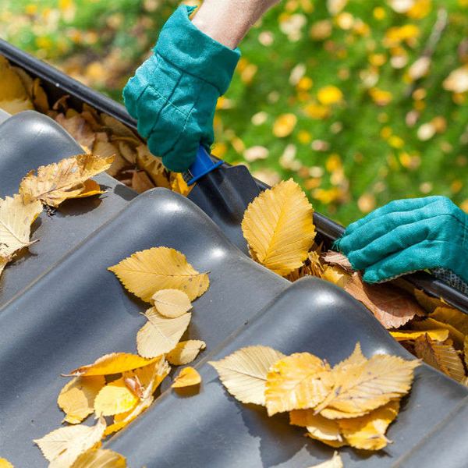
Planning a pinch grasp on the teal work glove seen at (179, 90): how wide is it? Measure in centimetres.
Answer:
About 10.1 cm, judging by the image.
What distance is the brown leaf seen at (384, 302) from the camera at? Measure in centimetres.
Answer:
About 88.5 cm.
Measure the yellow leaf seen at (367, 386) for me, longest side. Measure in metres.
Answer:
Around 0.096 m, longest side.
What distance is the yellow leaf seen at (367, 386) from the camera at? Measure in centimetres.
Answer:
Close to 71.7 cm.
